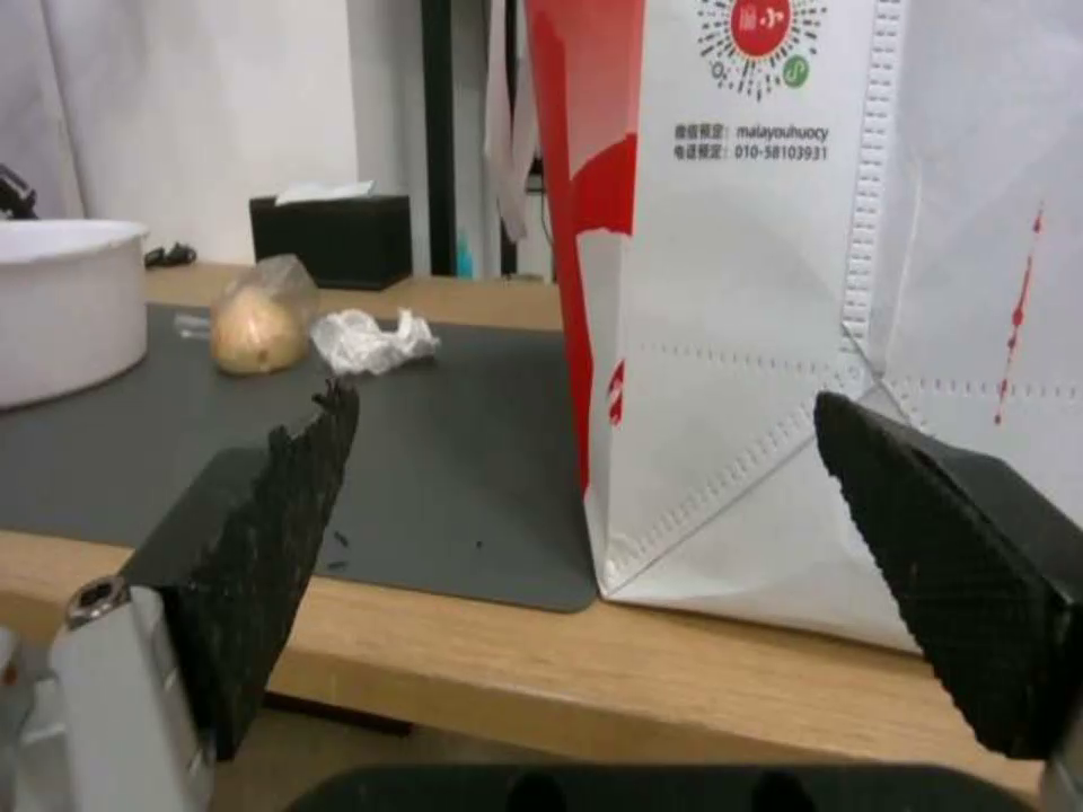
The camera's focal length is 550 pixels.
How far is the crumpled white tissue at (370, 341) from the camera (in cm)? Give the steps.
Physical size ~ 11.1 cm
Endpoints: (313, 343), (439, 339)
Size in pixels = sqrt((439 - 313)**2 + (343 - 339)**2) = 126 px
Distance = focal length * physical size / size in pixels = 550 * 11.1 / 126 = 48.5 cm
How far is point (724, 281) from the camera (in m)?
0.221
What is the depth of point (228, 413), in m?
0.431
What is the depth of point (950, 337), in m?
0.200
